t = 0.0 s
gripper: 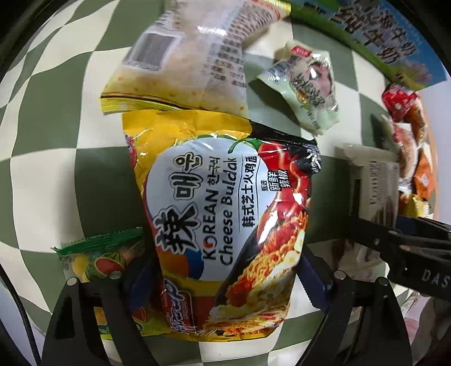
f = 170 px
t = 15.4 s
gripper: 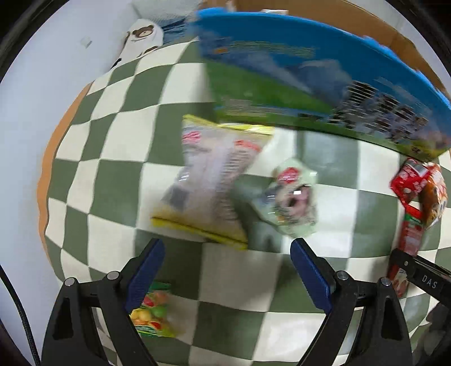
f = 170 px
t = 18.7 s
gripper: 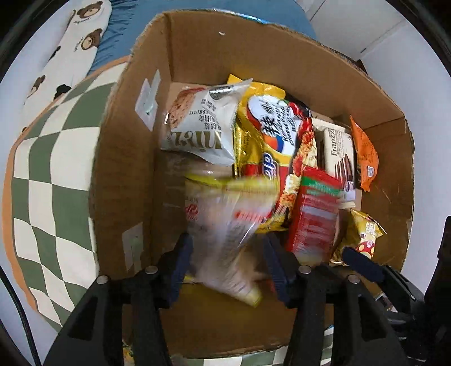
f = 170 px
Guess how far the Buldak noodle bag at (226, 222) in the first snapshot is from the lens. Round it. I'd say 7 centimeters.
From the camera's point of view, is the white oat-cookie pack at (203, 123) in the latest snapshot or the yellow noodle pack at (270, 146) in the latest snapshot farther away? Looks like the yellow noodle pack.
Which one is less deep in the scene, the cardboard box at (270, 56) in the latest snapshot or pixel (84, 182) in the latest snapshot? the cardboard box at (270, 56) in the latest snapshot
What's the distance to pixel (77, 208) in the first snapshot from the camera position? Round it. Depth: 10 centimeters.
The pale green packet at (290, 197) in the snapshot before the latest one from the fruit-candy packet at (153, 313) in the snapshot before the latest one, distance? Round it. Just about 19 centimeters.
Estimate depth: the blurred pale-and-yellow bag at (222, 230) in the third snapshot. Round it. 13 centimeters or so.
